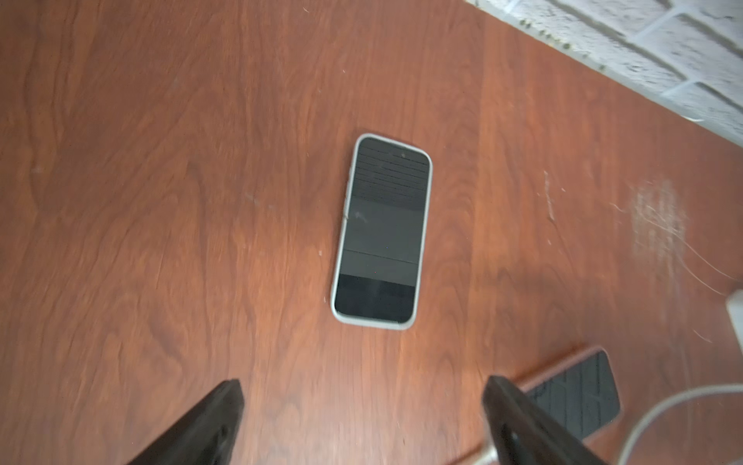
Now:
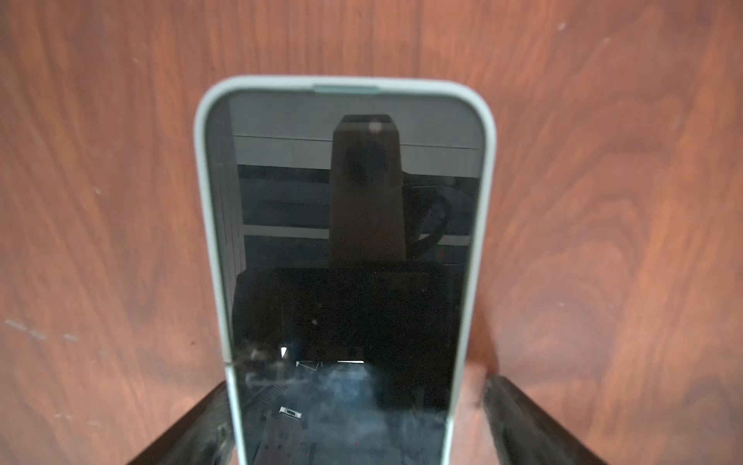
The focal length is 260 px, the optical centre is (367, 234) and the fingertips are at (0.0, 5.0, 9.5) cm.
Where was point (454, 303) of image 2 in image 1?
[422, 214]
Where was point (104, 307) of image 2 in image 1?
[291, 197]
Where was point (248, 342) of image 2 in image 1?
[355, 211]
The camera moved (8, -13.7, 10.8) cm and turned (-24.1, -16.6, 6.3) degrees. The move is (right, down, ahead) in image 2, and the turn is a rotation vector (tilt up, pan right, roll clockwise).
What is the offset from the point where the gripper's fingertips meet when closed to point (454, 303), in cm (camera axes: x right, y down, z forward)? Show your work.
Same point in image 1: (422, 214)
Lens distortion: small
Corrected for the turn = (422, 214) rotated by (24.1, 16.6, -6.3) degrees = (515, 68)
Parallax in y = 68 − 303 = -235 px
Pixels from centre = 68 − 234 = -166 px
Depth = (focal length × move down − pixels from centre × move ahead) / parallax = (260 × (-13.7) − (-166) × 10.8) / (-235) = (-3562 − (-1792.8)) / (-235) = -1769.2 / (-235) = 7.5 cm
Right of the camera = (x − centre x) × depth / focal length = (454 − 367) × 7.5 / 260 = 2.5 cm
Down from the camera = (y − centre y) × depth / focal length = (303 − 234) × 7.5 / 260 = 2.0 cm
From the fingertips = (right, down, depth) − fingertips = (2.5, 2.0, 7.5) − (0.0, 5.0, 9.5) = (2.5, -3.0, -2.0) cm
Would closing now pinch that exact spot? no
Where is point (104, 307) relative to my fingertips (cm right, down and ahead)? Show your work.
Same point in image 1: (291, 197)
Lens distortion: small
Corrected for the turn = (291, 197) rotated by (24.1, 16.6, -6.3) degrees = (353, 81)
Parallax in x = 353 − 104 = 249 px
Pixels from centre = 353 − 367 = -14 px
Depth = (focal length × move right − pixels from centre × move ahead) / parallax = (260 × 8 − (-14) × 10.8) / 249 = (2080 − (-151.2)) / 249 = 2231.2 / 249 = 9.0 cm
Right of the camera = (x − centre x) × depth / focal length = (104 − 367) × 9.0 / 260 = -9.1 cm
Down from the camera = (y − centre y) × depth / focal length = (307 − 234) × 9.0 / 260 = 2.5 cm
From the fingertips = (right, down, depth) − fingertips = (-9.1, 2.5, 9.0) − (0.0, 5.0, 9.5) = (-9.1, -2.5, -0.5) cm
Would closing now pinch that exact spot? no
